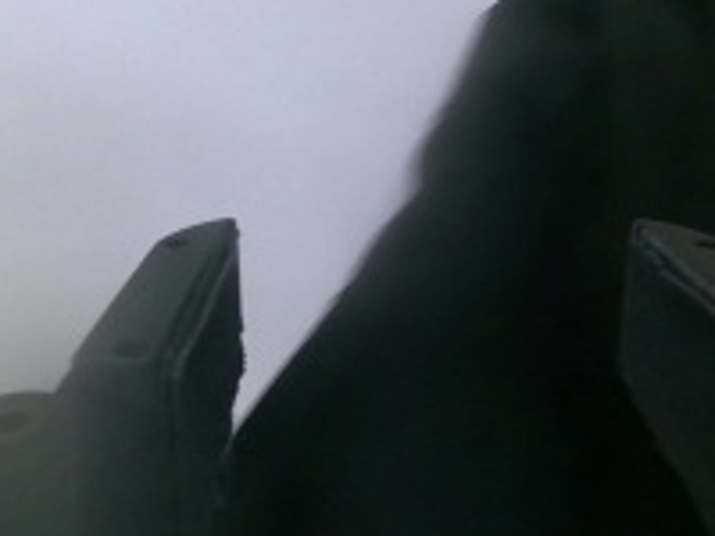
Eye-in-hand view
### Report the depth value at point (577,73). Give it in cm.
23.8cm.

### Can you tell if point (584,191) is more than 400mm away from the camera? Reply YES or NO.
NO.

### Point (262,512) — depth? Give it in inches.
6.8in.

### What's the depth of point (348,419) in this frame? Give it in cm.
18.7cm.

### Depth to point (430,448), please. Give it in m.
0.184m.

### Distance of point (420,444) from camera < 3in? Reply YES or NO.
NO.

